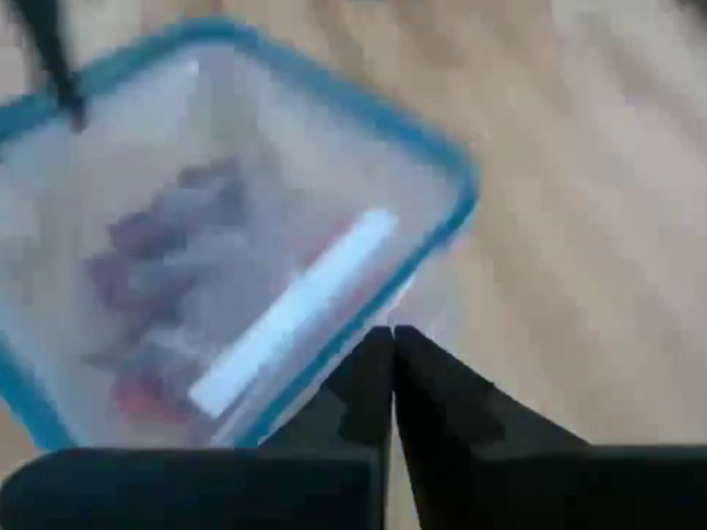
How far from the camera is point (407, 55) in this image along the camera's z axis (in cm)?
36.5

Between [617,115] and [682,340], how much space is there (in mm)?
176

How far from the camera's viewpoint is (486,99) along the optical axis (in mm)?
341

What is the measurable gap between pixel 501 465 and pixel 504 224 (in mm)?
242

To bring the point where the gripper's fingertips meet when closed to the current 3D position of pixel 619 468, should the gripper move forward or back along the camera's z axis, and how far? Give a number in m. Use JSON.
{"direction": "back", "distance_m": 0.075}

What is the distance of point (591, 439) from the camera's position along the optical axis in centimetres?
21.2

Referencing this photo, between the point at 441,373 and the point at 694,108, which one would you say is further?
the point at 694,108

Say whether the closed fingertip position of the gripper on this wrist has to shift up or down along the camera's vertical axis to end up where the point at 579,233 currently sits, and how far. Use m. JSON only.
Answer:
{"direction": "up", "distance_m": 0.037}

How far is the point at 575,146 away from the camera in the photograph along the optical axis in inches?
12.52

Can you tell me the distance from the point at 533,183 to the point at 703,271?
0.105 meters

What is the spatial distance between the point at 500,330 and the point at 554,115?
7.10 inches

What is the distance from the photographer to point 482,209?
0.925 ft

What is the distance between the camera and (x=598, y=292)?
0.838 feet

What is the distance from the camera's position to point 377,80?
1.133ft

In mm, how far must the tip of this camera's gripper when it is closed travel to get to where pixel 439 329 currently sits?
133

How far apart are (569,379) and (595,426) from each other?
23mm

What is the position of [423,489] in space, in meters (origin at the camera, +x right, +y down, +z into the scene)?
(0.012, 0.038, 0.080)

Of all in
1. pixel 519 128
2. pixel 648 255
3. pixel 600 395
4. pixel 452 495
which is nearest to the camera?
pixel 452 495

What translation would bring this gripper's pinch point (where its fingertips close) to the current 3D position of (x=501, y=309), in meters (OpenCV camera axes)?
(0.066, 0.004, 0.137)

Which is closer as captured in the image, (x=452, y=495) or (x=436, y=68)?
(x=452, y=495)

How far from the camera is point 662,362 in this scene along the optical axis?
23.5 centimetres

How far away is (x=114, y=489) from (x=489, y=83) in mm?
369

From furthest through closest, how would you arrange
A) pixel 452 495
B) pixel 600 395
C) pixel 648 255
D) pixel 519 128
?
pixel 519 128
pixel 648 255
pixel 600 395
pixel 452 495

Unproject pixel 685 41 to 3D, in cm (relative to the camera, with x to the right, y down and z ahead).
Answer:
(27.9, -18.7, 40.0)

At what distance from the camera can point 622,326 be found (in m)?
0.245

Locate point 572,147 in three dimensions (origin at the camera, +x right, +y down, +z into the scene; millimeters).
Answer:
(145, -78, 317)

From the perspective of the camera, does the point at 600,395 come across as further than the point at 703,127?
No
